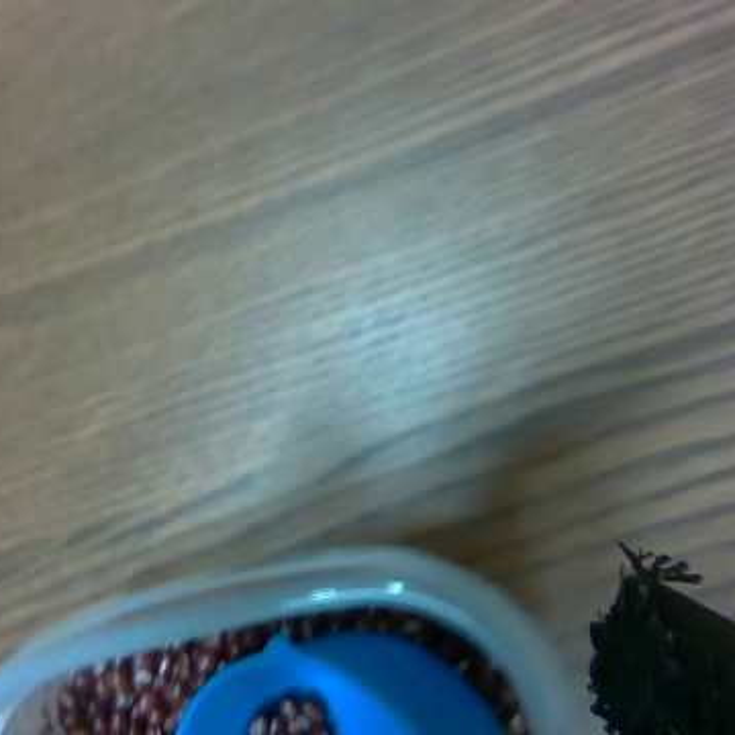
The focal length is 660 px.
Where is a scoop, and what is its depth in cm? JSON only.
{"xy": [393, 693], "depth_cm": 14.2}
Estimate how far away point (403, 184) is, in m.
0.22
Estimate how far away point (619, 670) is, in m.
0.09
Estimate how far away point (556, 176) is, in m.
0.21
